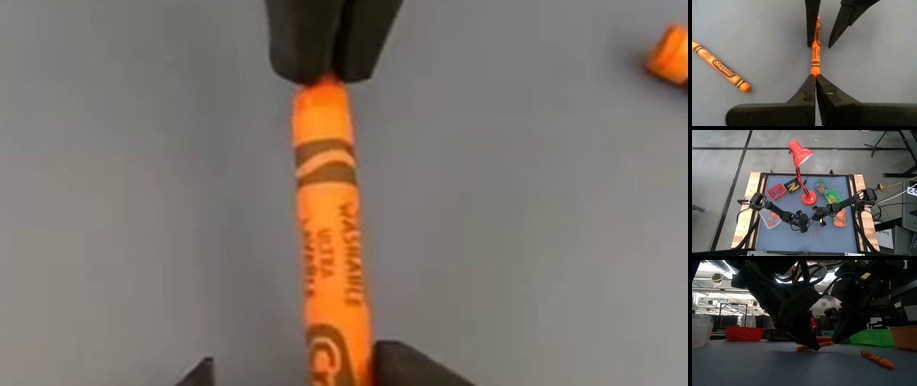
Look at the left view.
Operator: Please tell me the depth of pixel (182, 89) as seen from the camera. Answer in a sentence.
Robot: I'd estimate 125 millimeters.
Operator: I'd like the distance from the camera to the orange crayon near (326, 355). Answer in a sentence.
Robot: Its depth is about 99 millimeters.
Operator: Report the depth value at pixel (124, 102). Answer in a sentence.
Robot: It's roughly 121 millimeters from the lens.
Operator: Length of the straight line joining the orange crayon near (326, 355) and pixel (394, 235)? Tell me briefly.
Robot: Straight line: 28 millimeters.
